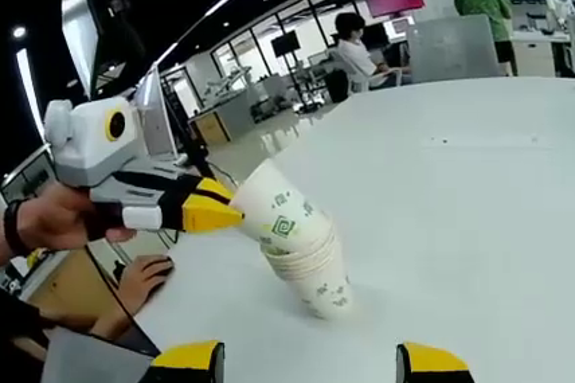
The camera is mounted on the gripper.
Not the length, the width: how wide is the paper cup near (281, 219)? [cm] 5.4 cm.
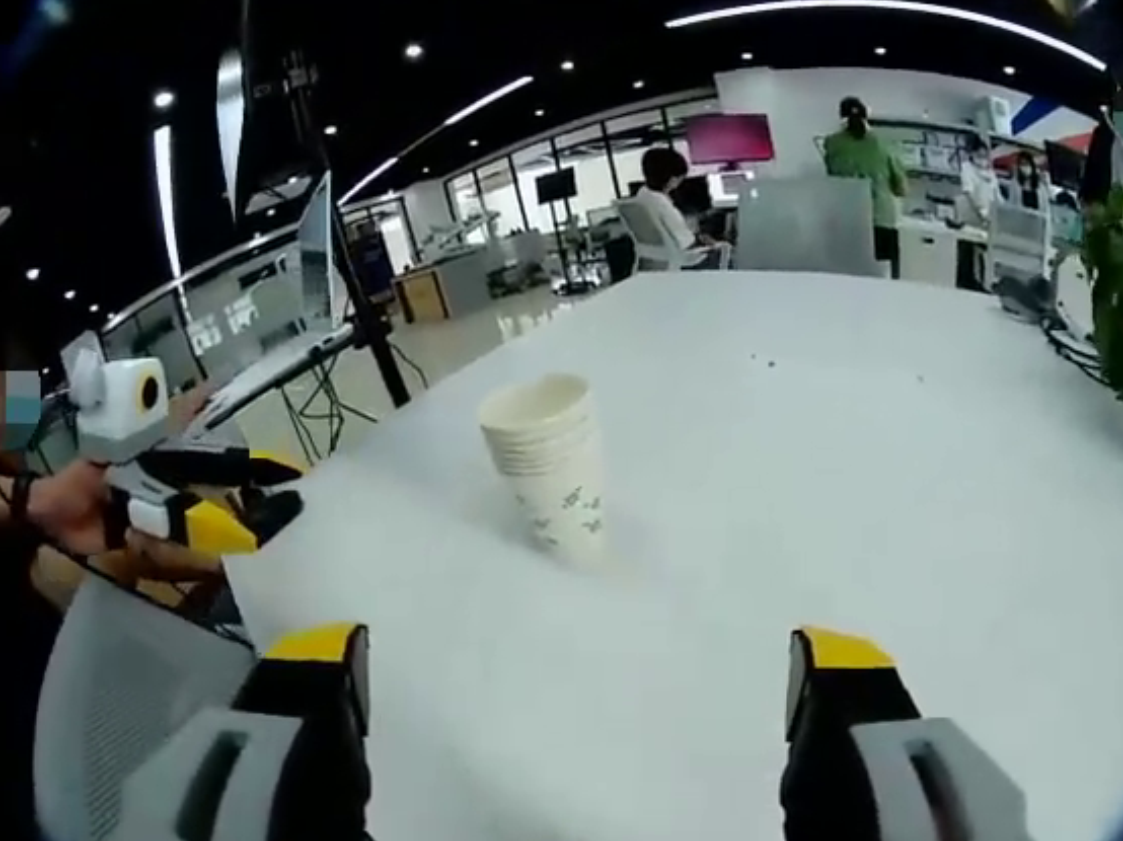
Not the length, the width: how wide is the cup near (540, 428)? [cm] 6.0 cm.
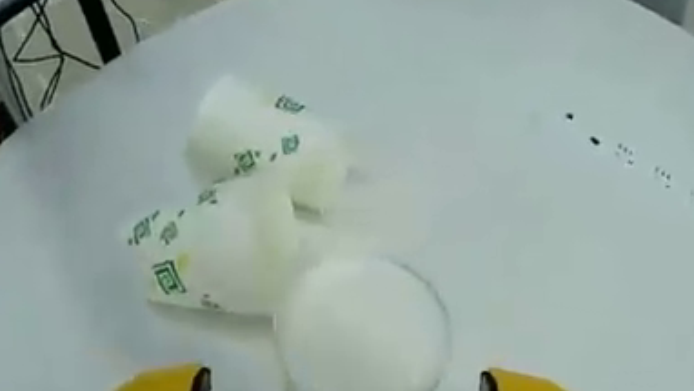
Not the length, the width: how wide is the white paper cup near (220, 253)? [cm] 5.7 cm.
